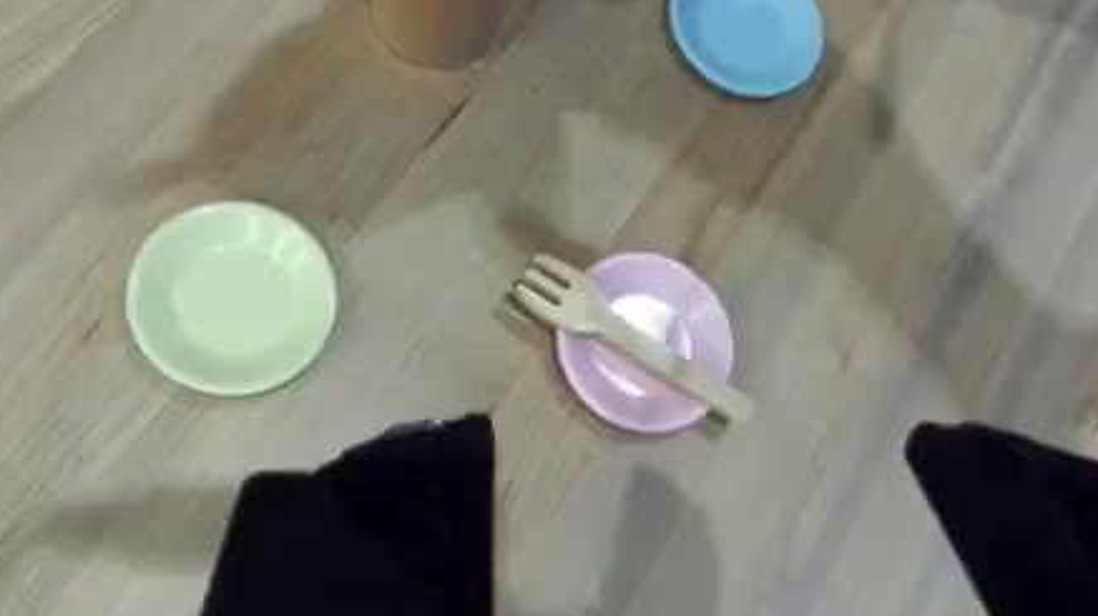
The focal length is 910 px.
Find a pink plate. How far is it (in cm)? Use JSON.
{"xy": [659, 295], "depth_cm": 40.0}
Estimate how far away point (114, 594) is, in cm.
33.7
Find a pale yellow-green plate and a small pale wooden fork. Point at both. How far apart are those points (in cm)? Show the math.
Pale yellow-green plate: at (234, 285), depth ~ 36.7 cm
Small pale wooden fork: at (559, 295), depth ~ 38.0 cm
Offset in the image plane ~ 13.1 cm
Depth offset = 38.0 - 36.7 = 1.3 cm
Straight-line distance = sqrt(offset in the image plane**2 + depth offset**2) = sqrt(13.1**2 + 1.3**2) = 13.2 cm
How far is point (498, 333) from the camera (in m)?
0.39
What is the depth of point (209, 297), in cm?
36.3
